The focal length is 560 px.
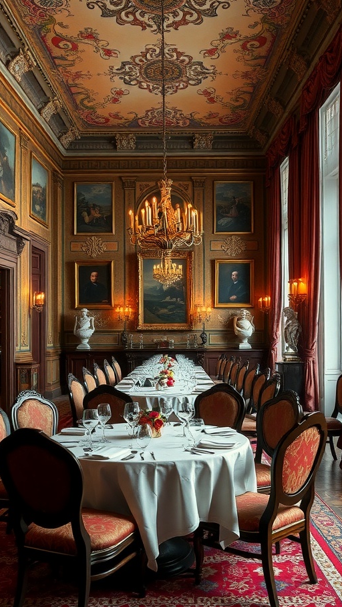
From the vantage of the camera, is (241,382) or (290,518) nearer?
(290,518)

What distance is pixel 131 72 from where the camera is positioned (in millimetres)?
10086

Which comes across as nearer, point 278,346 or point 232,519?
point 232,519

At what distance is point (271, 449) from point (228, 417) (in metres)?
0.83

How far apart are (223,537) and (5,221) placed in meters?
6.74

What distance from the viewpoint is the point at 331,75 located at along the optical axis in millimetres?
7427

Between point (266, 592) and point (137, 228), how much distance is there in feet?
17.4

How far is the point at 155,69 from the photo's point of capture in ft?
32.7

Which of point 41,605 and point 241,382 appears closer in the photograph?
point 41,605

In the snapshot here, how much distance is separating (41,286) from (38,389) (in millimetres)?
2328

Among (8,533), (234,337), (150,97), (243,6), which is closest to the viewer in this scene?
(8,533)

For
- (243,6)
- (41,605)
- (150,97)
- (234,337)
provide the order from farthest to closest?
(234,337)
(150,97)
(243,6)
(41,605)

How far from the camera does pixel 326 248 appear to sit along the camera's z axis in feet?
29.6

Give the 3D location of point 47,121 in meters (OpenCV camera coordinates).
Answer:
(-2.58, -3.81, 11.50)

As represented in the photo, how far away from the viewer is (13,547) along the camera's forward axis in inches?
161

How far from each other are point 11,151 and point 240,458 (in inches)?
298

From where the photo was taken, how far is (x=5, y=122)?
29.8 feet

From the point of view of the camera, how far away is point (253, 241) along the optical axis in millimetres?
13523

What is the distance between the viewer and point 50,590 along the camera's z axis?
11.0 ft

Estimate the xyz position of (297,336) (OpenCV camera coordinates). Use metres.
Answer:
(2.14, 0.56, 9.48)

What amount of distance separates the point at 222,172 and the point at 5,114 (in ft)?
19.5

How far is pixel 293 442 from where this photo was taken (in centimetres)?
327

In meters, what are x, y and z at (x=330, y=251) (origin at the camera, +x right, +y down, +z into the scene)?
(2.59, -0.84, 9.04)
